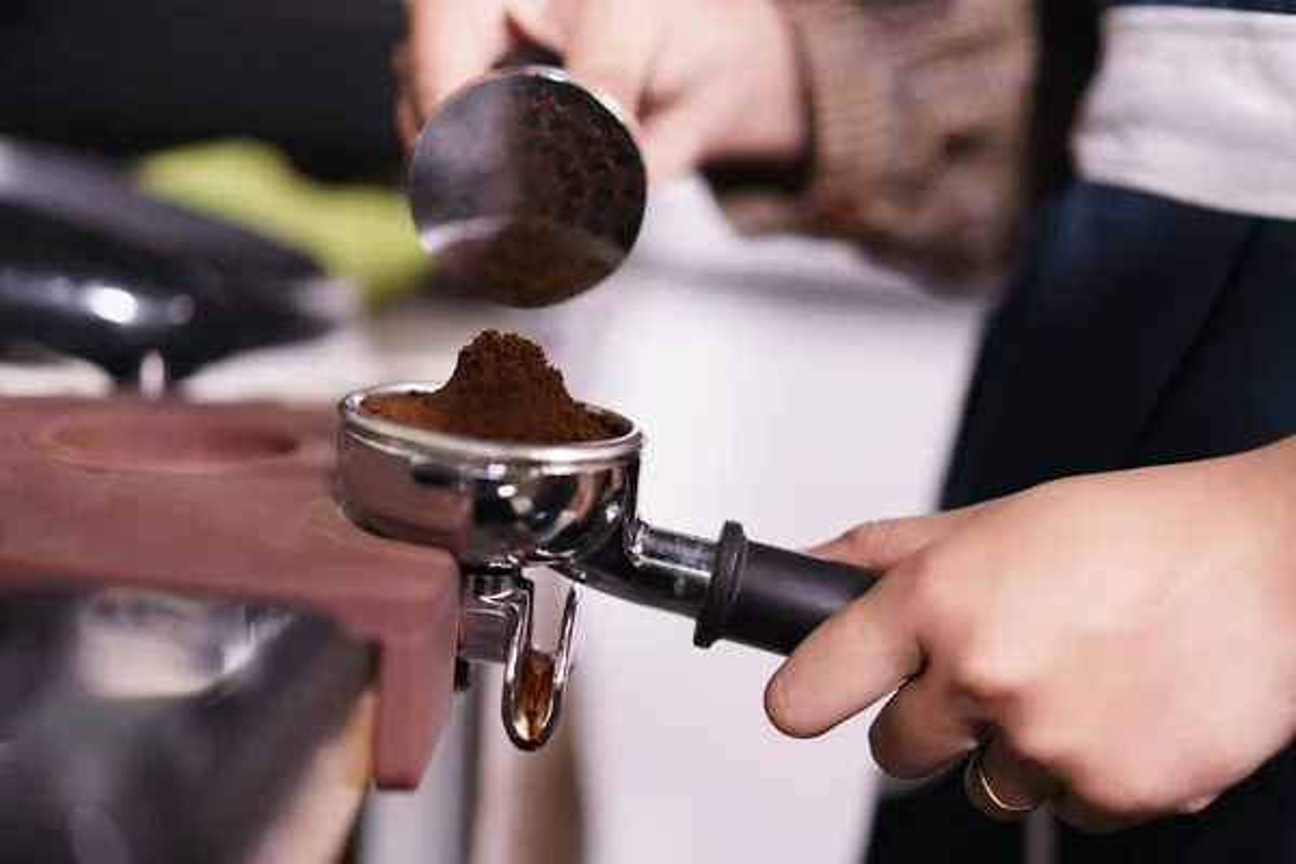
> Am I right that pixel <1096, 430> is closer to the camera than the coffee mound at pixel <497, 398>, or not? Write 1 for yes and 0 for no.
0
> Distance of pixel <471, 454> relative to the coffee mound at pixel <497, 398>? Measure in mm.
29 millimeters
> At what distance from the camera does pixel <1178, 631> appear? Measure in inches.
17.7 inches
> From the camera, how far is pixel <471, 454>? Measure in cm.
44.3 centimeters
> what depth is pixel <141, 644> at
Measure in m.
0.448 meters
